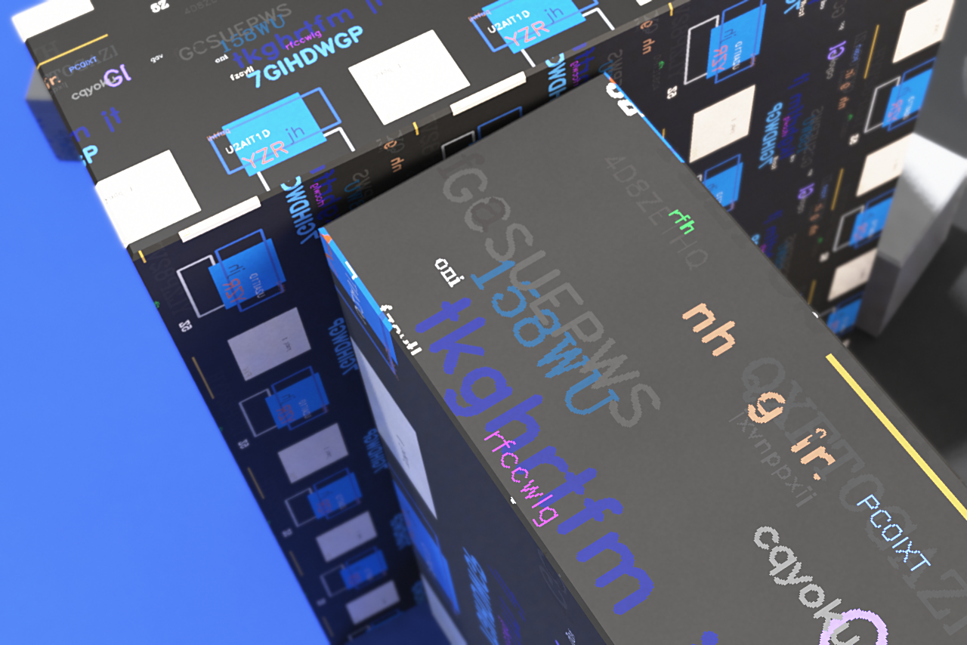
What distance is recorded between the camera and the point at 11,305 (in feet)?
1.626

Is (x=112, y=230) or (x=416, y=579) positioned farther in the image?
(x=112, y=230)

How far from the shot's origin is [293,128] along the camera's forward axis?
0.834 feet

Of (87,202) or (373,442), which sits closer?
(373,442)

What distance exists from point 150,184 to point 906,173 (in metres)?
0.267

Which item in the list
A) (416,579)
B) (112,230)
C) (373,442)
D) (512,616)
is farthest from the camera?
(112,230)

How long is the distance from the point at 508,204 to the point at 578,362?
33 millimetres

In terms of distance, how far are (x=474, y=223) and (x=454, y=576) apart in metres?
0.114

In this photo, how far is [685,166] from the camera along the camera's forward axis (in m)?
0.255

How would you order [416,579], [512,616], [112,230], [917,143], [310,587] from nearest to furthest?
1. [512,616]
2. [310,587]
3. [416,579]
4. [917,143]
5. [112,230]

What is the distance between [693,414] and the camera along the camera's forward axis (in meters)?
0.232

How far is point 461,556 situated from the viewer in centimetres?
30.9

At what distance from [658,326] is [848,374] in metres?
0.031

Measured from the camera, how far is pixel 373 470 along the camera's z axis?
1.148ft

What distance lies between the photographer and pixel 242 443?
309 millimetres

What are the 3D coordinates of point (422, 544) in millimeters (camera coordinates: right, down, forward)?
(-15, 54, 362)

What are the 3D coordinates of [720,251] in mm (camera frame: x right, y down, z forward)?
(39, -12, 246)

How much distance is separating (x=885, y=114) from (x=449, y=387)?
0.484 ft

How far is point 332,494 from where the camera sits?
1.145ft

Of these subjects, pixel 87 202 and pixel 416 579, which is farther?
pixel 87 202

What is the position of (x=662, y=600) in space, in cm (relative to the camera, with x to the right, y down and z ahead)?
(2.6, 4.0, 21.8)

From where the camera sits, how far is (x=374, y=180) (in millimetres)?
259

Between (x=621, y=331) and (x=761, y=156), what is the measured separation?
0.098 m
